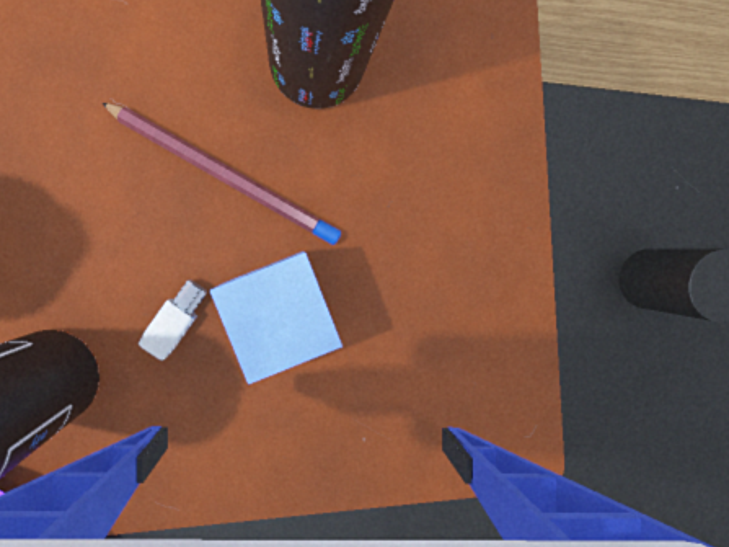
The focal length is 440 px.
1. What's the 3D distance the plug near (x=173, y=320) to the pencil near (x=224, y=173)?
About 3.3 inches.
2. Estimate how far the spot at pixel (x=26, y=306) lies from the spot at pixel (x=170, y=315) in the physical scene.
About 3.3 inches.
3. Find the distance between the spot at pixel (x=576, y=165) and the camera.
About 10.9 inches.
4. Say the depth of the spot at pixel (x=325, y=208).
About 9.9 inches.
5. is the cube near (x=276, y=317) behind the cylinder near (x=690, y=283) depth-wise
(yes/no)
No.
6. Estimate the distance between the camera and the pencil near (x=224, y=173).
About 9.2 inches.
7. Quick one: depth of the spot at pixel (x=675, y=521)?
About 11.9 inches.
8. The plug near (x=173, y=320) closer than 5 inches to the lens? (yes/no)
No.
